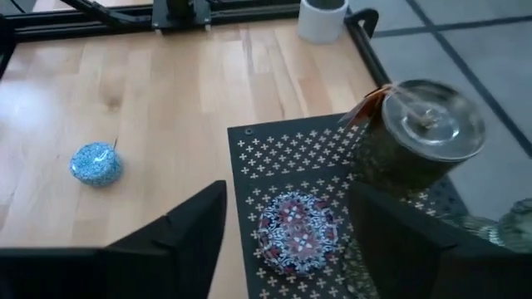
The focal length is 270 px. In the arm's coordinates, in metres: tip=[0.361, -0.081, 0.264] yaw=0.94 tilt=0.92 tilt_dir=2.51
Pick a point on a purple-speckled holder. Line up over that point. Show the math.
Purple-speckled holder: at (295, 232)
Going straight down, the gripper lands at: (278, 248)
Gap right in the image: about 0.013 m
Gap up in the image: about 0.012 m
Image right, in the arm's axes = (cos(yaw), sin(yaw)) = (cos(0.94), sin(0.94)) = (0.590, 0.808)
Image up, in the arm's axes = (-sin(yaw), cos(yaw)) = (-0.808, 0.590)
Move = gap right * image right + gap up * image up = 0.013 * (0.590, 0.808) + 0.012 * (-0.808, 0.590) = (-0.002, 0.018) m
Target = tip + move = (0.361, -0.081) + (-0.002, 0.018) = (0.359, -0.063) m
Distance to move = sqrt((-0.002)^2 + 0.018^2) = 0.018 m
Already lined up (within 0.02 m)? 0.018 < 0.02, so yes
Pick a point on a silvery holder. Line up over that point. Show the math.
Silvery holder: at (420, 129)
Going straight down, the gripper lands at: (278, 248)
Gap right in the image: about 0.107 m
Gap up in the image: about 0.078 m
Image right, in the arm's axes = (cos(yaw), sin(yaw)) = (cos(0.94), sin(0.94)) = (0.590, 0.808)
Image up, in the arm's axes = (-sin(yaw), cos(yaw)) = (-0.808, 0.590)
Move = gap right * image right + gap up * image up = 0.107 * (0.590, 0.808) + 0.078 * (-0.808, 0.590) = (0.000, 0.132) m
Target = tip + move = (0.361, -0.081) + (0.000, 0.132) = (0.361, 0.051) m
Distance to move = sqrt(0.000^2 + 0.132^2) = 0.132 m
Already lined up (within 0.02 m)? 0.132 >= 0.02, so no
